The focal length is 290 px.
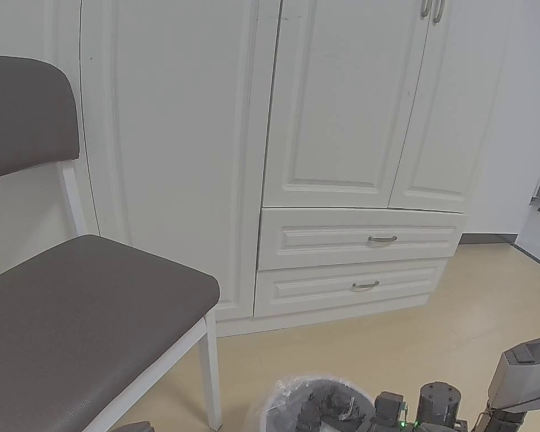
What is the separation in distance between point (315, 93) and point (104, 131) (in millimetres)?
473

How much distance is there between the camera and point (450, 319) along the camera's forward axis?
3.493ft

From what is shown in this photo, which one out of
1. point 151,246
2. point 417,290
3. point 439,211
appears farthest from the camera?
point 417,290

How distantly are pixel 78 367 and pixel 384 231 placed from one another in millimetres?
862

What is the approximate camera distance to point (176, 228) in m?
0.706

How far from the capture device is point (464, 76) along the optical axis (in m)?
0.762

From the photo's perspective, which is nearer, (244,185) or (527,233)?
(244,185)

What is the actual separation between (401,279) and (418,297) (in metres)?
0.181

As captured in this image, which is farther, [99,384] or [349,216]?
[349,216]

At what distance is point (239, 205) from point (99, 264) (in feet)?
1.202

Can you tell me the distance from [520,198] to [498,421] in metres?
2.473

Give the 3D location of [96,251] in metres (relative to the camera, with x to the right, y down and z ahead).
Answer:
(-0.324, 0.054, 0.499)

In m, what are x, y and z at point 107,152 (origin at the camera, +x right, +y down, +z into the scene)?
(-0.348, -0.150, 0.595)

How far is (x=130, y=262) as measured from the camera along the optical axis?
0.471 m

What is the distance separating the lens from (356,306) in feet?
3.306

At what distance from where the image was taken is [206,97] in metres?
0.619

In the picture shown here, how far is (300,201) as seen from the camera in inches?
30.45

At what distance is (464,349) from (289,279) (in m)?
0.755

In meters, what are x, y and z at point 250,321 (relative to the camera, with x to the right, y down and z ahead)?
(-0.065, 0.336, 0.896)

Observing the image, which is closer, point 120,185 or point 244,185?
point 120,185

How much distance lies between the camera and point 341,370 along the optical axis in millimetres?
795

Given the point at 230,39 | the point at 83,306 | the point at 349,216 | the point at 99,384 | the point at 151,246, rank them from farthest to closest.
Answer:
the point at 349,216 → the point at 151,246 → the point at 230,39 → the point at 83,306 → the point at 99,384

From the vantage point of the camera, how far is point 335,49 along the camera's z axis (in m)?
0.650
